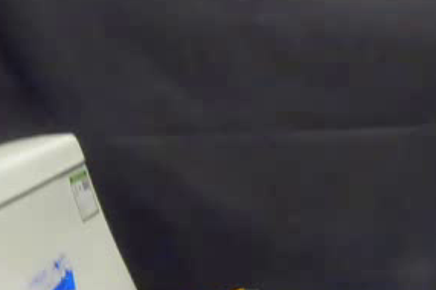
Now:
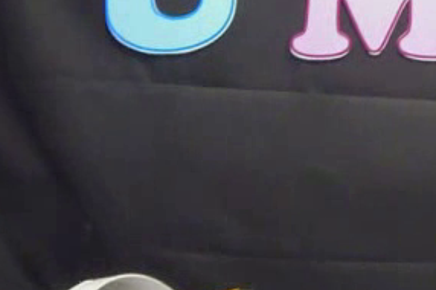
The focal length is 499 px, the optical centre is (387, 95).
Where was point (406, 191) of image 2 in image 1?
[363, 45]
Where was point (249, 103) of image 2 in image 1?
out of view
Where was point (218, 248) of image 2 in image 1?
[177, 127]
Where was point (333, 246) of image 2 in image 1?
[292, 112]
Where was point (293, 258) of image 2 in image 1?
[253, 130]
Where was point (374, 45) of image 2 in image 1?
out of view
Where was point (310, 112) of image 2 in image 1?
out of view
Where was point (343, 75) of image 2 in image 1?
out of view
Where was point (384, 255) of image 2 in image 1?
[349, 119]
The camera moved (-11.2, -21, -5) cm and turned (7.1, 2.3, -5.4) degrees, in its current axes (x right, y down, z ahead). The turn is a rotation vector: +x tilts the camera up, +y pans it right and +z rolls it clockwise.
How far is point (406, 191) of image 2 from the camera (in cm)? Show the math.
In image 1: (363, 45)
Lens distortion: too large to triangulate
Estimated depth ≈ 94.5 cm
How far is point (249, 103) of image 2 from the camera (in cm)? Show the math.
In image 1: out of view, so can't triangulate
Estimated depth ≈ 91.6 cm
